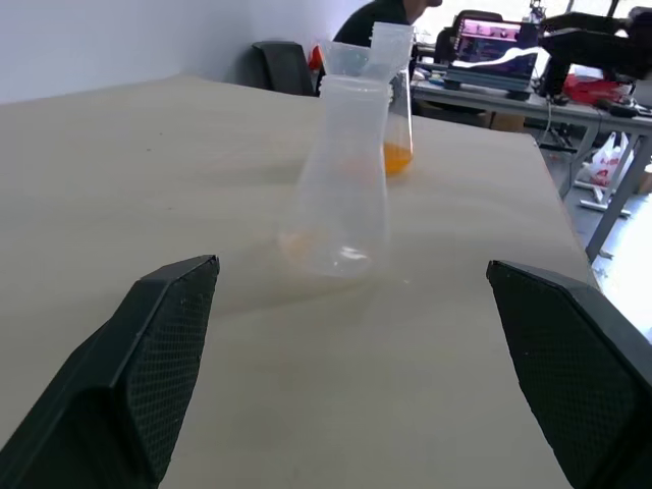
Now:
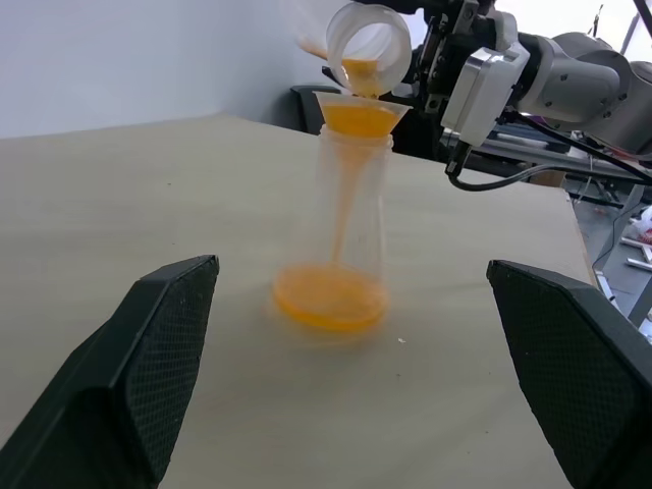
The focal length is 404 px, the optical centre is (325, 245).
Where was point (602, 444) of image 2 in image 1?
on the gripper
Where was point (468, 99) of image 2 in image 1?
moved
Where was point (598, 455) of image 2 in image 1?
on the gripper
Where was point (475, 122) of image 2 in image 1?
moved
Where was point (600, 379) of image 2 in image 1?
on the gripper
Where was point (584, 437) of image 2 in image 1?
on the gripper
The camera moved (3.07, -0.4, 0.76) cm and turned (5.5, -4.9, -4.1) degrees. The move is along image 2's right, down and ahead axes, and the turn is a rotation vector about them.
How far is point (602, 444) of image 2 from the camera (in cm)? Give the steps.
Match in image 1: it moves with the camera, so can't triangulate
Depth ≈ 6.2 cm
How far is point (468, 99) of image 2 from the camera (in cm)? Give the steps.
Match in image 1: it moved, so can't triangulate
Depth ≈ 22.2 cm
